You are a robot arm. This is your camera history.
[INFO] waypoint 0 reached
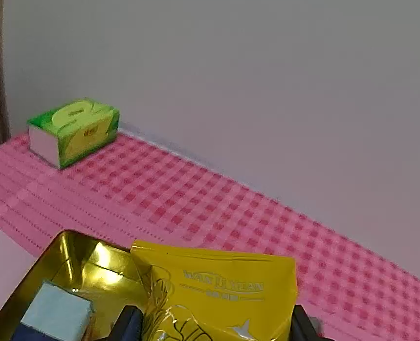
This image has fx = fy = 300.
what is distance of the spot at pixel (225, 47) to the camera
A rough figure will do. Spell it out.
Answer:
forty-two centimetres
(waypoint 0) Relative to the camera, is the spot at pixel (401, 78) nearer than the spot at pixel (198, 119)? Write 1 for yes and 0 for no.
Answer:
1
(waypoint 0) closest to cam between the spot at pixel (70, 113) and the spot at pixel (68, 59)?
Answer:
the spot at pixel (70, 113)
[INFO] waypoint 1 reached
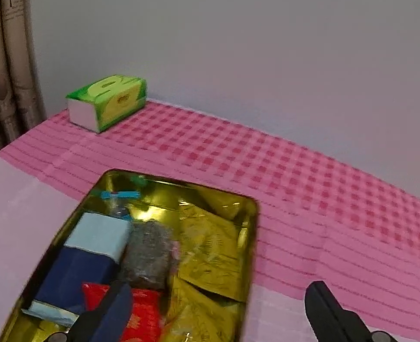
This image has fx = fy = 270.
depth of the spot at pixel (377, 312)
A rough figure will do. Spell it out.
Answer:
twenty-two centimetres
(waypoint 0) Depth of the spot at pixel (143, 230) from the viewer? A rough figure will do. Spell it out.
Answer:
thirty-seven centimetres
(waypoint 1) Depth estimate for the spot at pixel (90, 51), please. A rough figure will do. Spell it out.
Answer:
fifty-eight centimetres
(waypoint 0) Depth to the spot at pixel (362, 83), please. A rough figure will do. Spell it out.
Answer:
thirty-six centimetres
